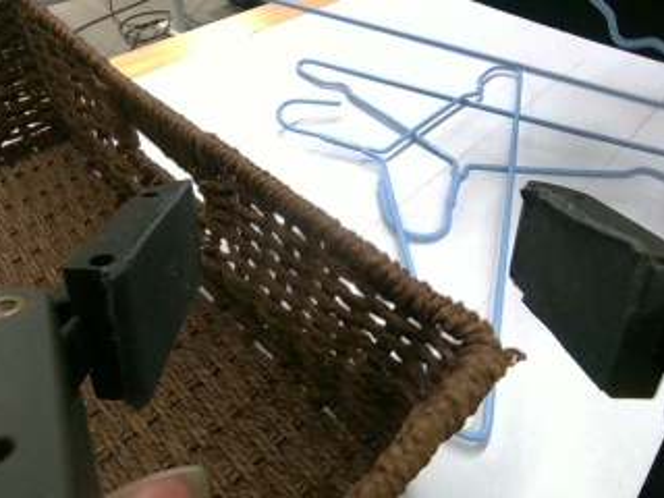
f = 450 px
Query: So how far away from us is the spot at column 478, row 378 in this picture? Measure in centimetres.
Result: Somewhere near 12 centimetres.
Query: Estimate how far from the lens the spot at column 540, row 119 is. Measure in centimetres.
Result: The spot at column 540, row 119 sits about 41 centimetres away.
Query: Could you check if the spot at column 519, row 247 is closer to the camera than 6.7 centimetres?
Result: No.
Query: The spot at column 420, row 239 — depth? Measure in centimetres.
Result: 31 centimetres.
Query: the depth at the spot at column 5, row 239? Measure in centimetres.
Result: The depth is 29 centimetres.
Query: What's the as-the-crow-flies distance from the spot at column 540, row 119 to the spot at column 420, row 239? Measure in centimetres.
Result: My estimate is 20 centimetres.
